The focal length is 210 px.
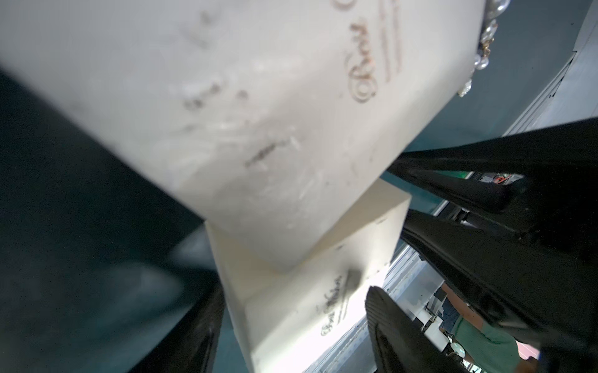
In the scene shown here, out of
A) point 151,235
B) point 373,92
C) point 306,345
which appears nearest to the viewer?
point 373,92

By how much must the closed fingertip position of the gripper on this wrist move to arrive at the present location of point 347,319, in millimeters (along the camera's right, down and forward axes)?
(27, 19, 18)

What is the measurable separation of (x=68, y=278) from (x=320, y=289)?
81 millimetres

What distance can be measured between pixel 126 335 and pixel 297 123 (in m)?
0.103

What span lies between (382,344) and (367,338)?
282 mm

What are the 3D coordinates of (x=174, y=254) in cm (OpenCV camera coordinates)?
(-4.7, 2.5, 8.0)

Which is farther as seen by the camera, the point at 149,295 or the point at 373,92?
the point at 149,295

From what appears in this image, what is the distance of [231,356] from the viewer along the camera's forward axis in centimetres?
12.3

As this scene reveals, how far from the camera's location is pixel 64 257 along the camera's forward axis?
0.198 ft

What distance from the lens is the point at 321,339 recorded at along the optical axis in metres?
0.107

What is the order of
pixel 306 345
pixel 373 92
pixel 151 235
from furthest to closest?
1. pixel 306 345
2. pixel 151 235
3. pixel 373 92

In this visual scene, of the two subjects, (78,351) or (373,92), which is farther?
(78,351)

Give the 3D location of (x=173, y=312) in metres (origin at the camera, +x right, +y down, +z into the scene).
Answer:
(-0.054, 0.053, 0.091)

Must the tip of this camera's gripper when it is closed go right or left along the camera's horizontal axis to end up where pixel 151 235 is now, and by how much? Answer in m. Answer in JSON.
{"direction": "left", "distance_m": 0.050}

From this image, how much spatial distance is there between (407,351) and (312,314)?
3.7 centimetres

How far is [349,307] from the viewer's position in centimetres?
10.8

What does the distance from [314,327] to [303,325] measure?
0.037 ft

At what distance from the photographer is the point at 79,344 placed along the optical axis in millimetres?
73

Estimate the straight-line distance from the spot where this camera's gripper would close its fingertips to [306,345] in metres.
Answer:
0.023

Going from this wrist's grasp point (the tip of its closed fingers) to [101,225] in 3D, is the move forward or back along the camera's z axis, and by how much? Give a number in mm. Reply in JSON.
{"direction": "back", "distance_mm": 33}

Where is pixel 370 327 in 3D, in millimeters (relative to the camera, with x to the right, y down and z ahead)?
(32, 59, 92)

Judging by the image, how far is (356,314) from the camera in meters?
0.119

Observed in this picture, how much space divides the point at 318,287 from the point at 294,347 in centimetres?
3.6

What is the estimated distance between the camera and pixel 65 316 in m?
0.067

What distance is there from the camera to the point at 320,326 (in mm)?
99

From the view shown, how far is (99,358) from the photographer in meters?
0.080

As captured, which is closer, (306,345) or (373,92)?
(373,92)
